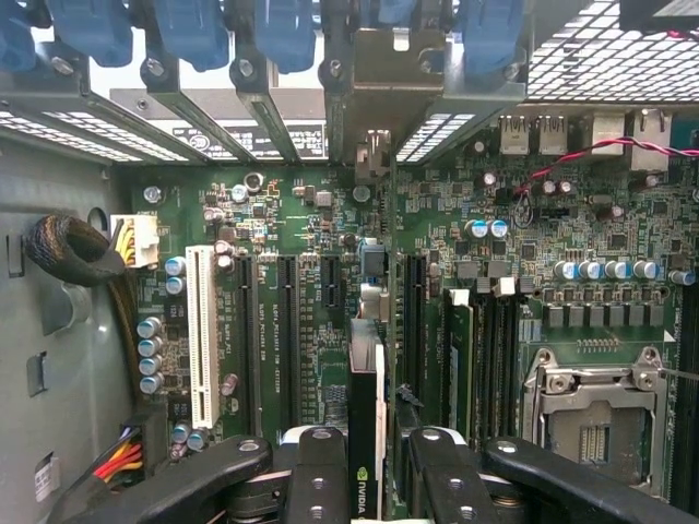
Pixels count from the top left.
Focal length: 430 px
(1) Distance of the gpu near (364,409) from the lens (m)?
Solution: ~0.127 meters
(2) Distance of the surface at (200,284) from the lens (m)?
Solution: ~0.198 meters
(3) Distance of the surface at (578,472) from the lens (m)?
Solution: ~0.088 meters
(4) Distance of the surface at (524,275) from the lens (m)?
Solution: ~0.214 meters
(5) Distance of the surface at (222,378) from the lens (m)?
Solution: ~0.211 meters
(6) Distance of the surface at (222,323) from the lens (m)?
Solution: ~0.209 meters
